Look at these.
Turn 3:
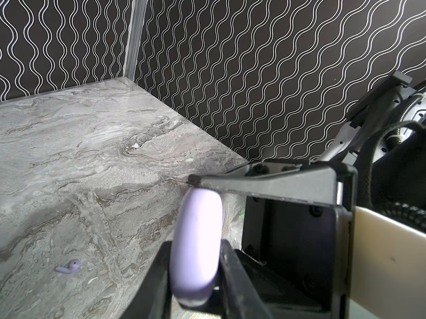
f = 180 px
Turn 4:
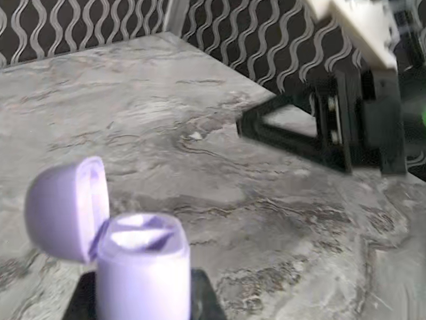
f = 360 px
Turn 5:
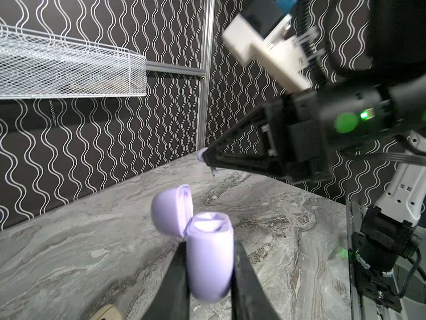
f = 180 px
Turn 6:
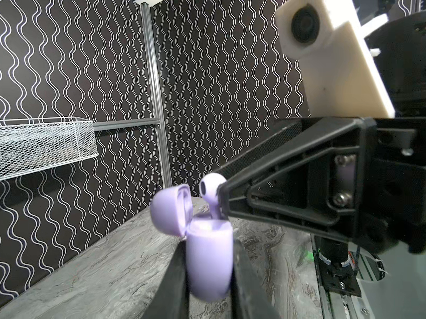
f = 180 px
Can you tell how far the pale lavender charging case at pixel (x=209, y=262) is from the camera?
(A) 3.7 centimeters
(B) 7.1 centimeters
B
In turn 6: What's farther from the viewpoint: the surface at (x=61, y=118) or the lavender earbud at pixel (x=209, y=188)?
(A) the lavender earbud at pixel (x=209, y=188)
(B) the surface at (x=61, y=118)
B
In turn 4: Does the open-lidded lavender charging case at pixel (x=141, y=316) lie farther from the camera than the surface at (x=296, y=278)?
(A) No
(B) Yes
A
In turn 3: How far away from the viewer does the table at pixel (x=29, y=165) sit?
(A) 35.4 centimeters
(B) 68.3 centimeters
A
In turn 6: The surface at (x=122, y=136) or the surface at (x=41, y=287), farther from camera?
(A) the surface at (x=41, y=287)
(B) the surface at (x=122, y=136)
B
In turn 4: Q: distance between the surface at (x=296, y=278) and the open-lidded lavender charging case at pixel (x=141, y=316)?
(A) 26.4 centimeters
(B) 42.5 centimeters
B
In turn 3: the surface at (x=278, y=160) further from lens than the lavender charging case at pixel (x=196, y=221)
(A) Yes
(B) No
A
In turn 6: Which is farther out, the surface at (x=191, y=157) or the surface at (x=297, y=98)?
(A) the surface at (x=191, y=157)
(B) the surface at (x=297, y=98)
A
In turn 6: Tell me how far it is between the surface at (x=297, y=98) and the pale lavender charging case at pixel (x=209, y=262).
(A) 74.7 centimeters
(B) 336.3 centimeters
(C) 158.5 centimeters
A
